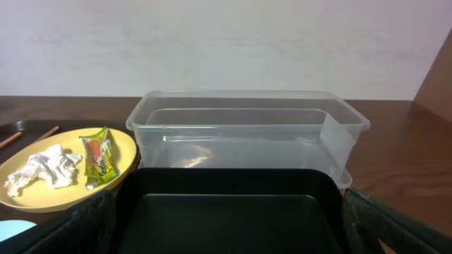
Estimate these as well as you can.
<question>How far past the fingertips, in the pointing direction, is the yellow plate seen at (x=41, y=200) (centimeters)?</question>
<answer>That'd be 15.9 cm.</answer>
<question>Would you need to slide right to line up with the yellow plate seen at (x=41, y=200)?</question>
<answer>no</answer>
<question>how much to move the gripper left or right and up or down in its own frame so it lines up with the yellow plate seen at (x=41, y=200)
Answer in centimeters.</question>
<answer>It's 24.3 cm left and 14.3 cm down in the gripper's frame.</answer>
